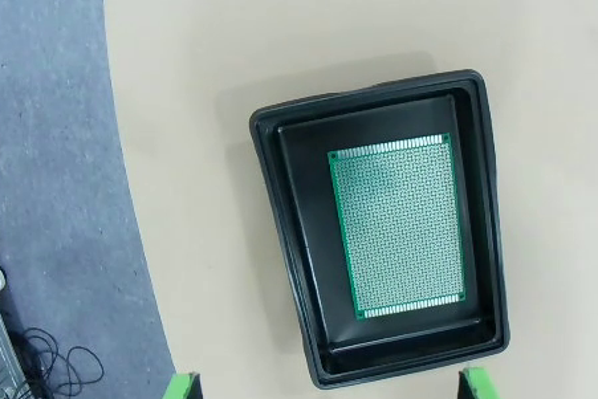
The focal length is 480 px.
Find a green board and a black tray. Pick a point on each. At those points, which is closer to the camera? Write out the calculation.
Green board: pixel (393, 187), depth ≈ 30.4 cm
Black tray: pixel (349, 347), depth ≈ 33.6 cm
Depths: 30.4 < 33.6
Answer: green board
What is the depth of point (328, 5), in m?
0.271
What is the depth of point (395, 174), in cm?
30.1
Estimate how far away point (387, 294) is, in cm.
32.7
